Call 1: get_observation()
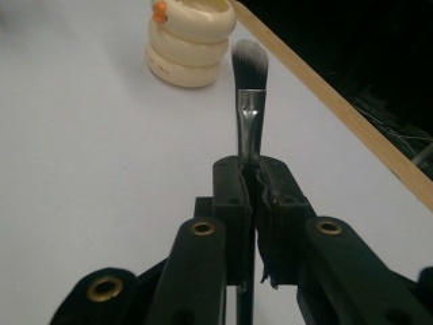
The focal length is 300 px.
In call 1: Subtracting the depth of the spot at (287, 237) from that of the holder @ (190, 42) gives 10.3 inches.
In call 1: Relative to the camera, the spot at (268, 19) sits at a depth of 60.1 inches.
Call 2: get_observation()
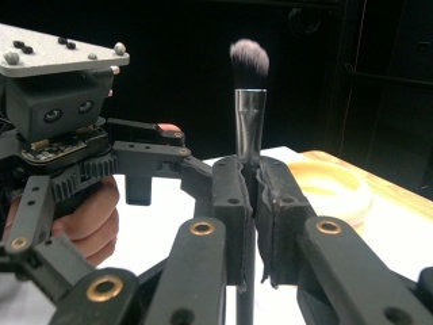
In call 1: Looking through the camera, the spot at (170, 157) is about 12.0 inches away.
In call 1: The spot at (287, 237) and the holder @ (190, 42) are 12.2 inches apart.
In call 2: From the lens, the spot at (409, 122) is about 52.3 inches away.
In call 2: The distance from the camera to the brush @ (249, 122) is 3.7 inches.
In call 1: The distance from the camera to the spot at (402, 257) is 11.9 inches.
